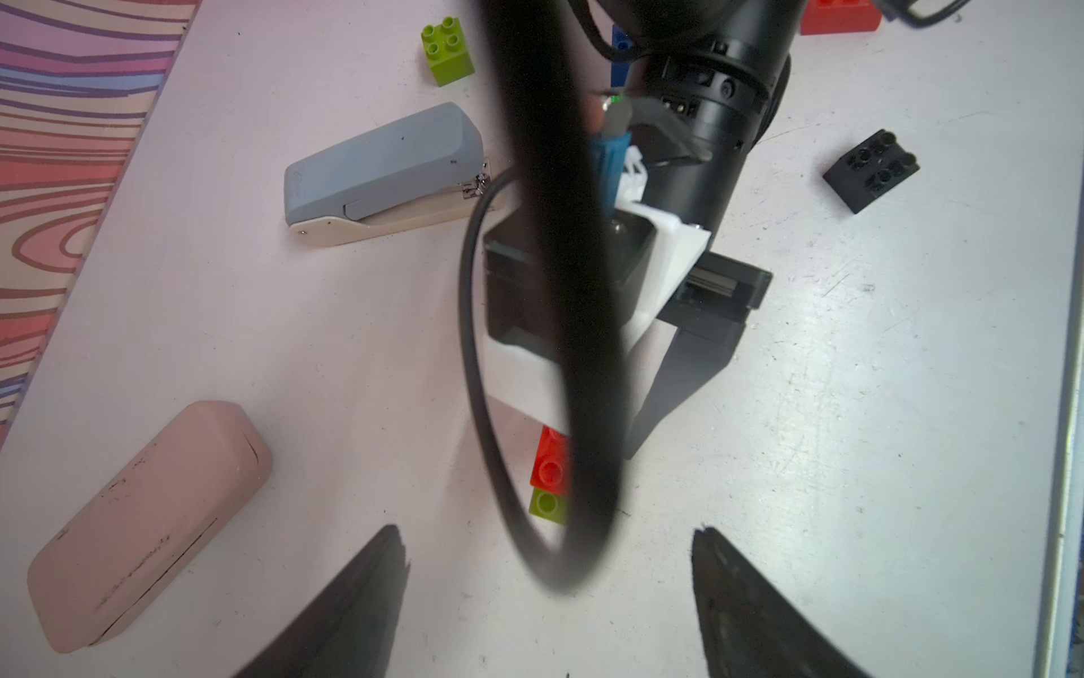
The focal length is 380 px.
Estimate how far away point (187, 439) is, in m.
0.249
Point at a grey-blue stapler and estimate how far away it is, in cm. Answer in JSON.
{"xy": [381, 170], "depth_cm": 23.0}
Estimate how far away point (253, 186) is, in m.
0.317
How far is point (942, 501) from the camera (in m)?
0.208
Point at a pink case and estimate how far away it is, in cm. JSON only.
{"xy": [147, 529], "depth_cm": 24.1}
